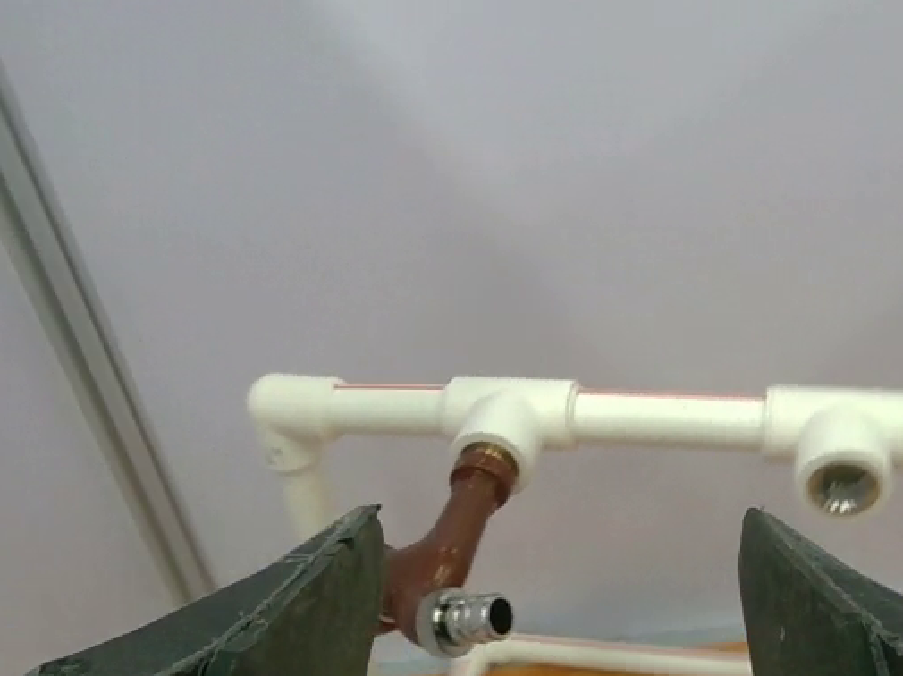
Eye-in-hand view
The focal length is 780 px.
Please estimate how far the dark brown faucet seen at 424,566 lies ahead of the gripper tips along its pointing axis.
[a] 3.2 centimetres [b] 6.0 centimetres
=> b
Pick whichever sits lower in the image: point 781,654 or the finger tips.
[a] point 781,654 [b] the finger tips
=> a
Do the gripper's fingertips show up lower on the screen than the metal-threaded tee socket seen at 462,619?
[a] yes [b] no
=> b
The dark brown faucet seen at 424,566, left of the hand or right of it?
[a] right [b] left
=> b
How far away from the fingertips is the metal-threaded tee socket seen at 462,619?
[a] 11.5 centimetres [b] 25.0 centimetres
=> a
